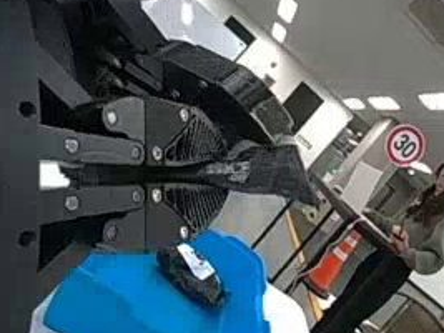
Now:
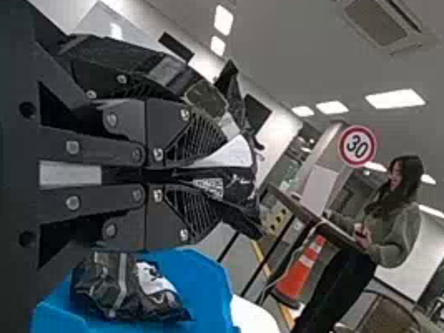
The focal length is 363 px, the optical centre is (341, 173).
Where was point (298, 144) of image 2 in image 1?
[346, 135]
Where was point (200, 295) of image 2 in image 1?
[237, 283]
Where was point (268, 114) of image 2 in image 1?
[319, 103]
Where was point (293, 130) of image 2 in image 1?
[342, 121]
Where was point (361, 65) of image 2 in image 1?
[419, 64]
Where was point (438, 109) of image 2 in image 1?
out of view
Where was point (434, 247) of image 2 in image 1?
out of view
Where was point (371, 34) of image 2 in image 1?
[433, 32]
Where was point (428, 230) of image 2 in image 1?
out of view
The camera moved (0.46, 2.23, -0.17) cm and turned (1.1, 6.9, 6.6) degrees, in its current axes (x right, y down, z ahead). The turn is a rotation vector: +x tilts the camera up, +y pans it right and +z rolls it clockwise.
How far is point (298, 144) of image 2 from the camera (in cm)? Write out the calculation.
Match in image 1: (346, 135)
Lens distortion: small
With the camera's turn undone = (346, 135) rotated by (-1.1, -6.9, -6.6) degrees = (298, 144)
Disparity in x = 298 - 298 = 0 px, too small to triangulate
Estimated depth ≈ 690.6 cm
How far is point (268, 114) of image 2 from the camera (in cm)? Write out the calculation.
Match in image 1: (319, 103)
Lens distortion: small
With the camera's turn undone = (319, 103) rotated by (-1.1, -6.9, -6.6) degrees = (267, 115)
Disparity in x = 267 - 268 = -1 px, too small to triangulate
Estimated depth ≈ 687.3 cm
